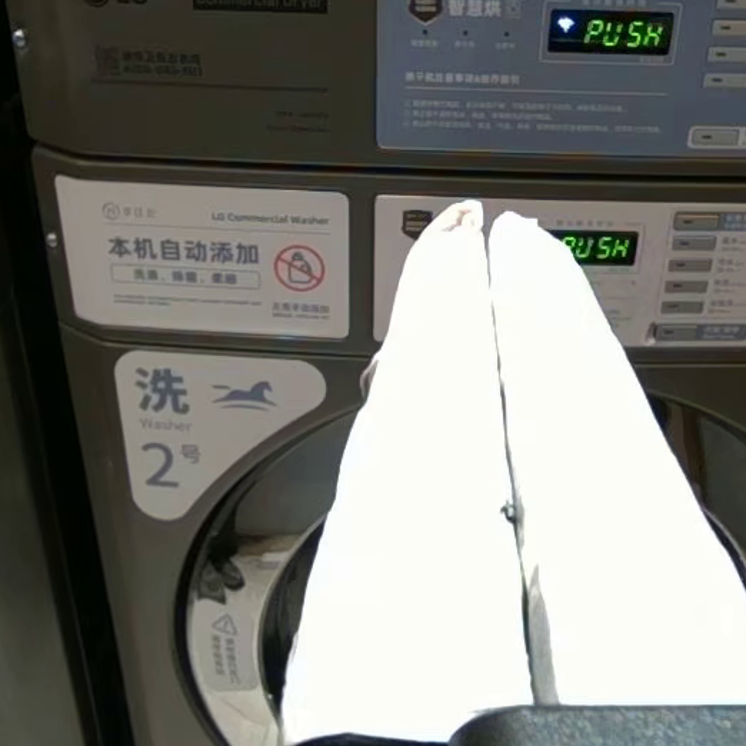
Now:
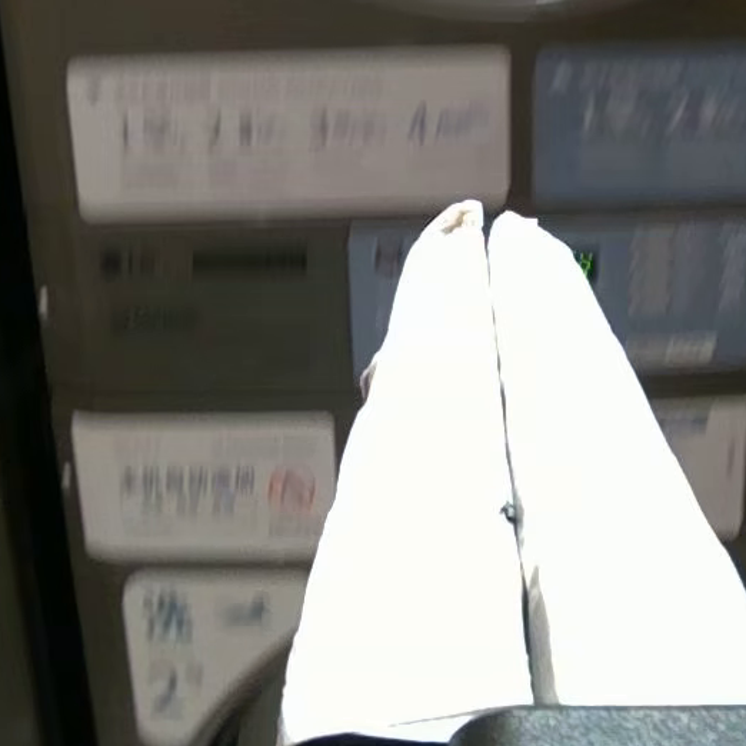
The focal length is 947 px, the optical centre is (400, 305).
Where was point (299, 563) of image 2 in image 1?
[307, 348]
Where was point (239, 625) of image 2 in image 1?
[240, 406]
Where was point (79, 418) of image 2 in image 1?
[62, 181]
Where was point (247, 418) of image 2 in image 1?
[253, 186]
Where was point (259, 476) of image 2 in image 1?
[263, 253]
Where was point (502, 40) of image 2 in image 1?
out of view
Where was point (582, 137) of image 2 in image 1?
out of view
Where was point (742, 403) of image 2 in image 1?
out of view
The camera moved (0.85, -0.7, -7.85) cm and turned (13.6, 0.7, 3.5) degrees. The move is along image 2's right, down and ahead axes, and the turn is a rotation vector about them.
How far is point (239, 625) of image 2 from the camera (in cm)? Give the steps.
In image 1: (240, 406)
Lens distortion: small
With the camera's turn undone = (240, 406) rotated by (-13.6, -0.7, -3.5) degrees = (232, 655)
Disparity in y = 655 - 625 = 30 px
Pixels from centre = 655 - 305 = 350 px
Depth = (focal length * move down - pixels from centre * move ahead) / disparity = (947 * (-0.7) - 350 * (-7.85)) / 30 = (-662.9 - (-2747.5)) / 30 = 2084.6 / 30 = 69.5 cm
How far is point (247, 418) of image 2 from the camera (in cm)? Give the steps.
In image 1: (253, 186)
Lens distortion: small
With the camera's turn undone = (253, 186) rotated by (-13.6, -0.7, -3.5) degrees = (241, 421)
Disparity in x = 241 - 247 = -6 px, too small to triangulate
Depth ~ 66.6 cm
